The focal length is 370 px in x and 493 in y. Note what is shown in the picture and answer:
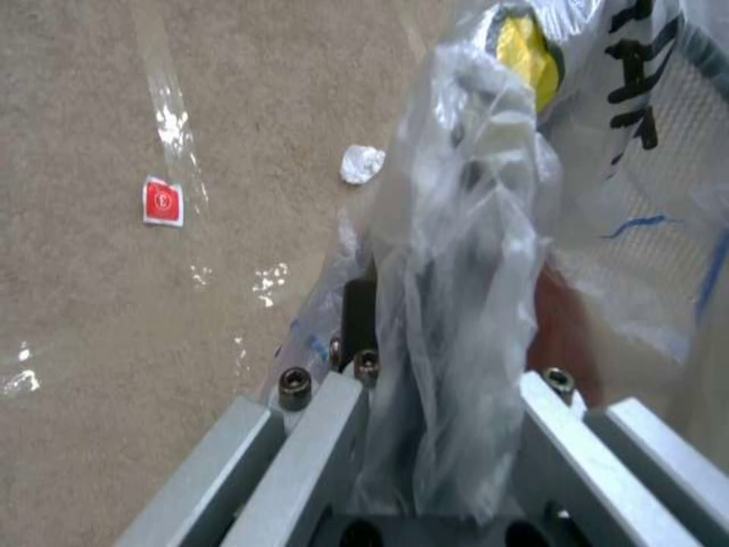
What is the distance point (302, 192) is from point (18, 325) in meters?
0.360

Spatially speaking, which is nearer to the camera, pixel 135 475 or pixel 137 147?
pixel 135 475

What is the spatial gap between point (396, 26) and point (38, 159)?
67.6 centimetres

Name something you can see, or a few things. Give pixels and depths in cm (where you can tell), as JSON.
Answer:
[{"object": "tissue", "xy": [362, 164], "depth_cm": 64.0}, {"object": "red wrapper", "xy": [162, 201], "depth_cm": 49.0}, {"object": "clear bag", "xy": [456, 265]}]

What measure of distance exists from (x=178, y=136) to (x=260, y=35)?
224mm

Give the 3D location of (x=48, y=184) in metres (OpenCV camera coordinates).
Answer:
(-0.380, -0.079, 0.441)

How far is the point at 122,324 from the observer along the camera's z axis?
0.428 m

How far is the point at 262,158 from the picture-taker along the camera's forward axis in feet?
1.893

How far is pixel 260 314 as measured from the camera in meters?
0.499

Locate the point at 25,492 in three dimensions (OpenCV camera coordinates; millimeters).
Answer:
(-325, 157, 351)

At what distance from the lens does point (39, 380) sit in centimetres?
38.2

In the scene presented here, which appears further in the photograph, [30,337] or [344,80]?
[344,80]

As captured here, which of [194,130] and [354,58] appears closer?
[194,130]

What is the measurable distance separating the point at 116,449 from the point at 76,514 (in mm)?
52

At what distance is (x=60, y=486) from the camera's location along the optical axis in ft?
1.191

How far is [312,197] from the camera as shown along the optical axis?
59.3 centimetres

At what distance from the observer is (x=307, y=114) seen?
64.2 cm

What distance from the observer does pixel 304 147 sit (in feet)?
2.029
